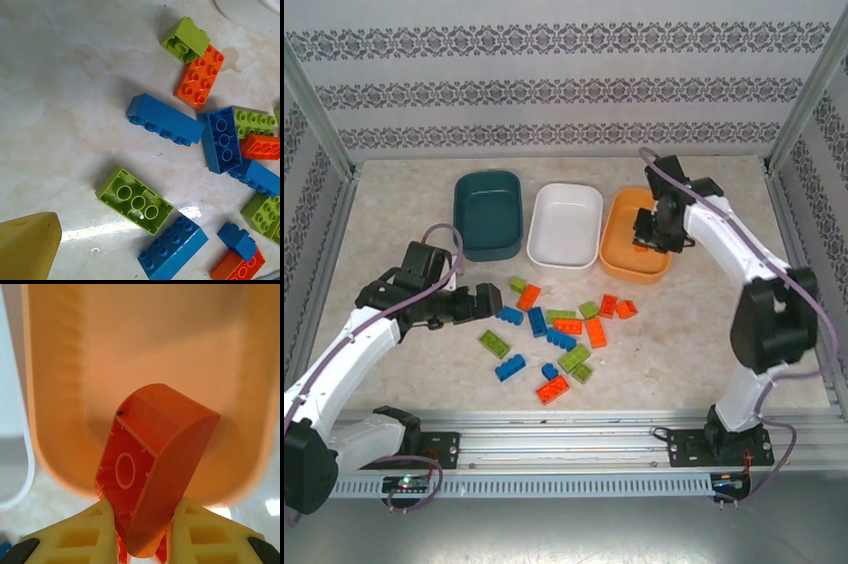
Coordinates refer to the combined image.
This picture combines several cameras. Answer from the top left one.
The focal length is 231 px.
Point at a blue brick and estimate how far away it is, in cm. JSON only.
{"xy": [172, 247], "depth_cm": 21.3}
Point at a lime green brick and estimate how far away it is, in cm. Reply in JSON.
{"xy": [135, 200], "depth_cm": 20.5}
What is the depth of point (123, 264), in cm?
22.0
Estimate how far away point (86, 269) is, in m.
0.204
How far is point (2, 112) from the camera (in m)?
0.167
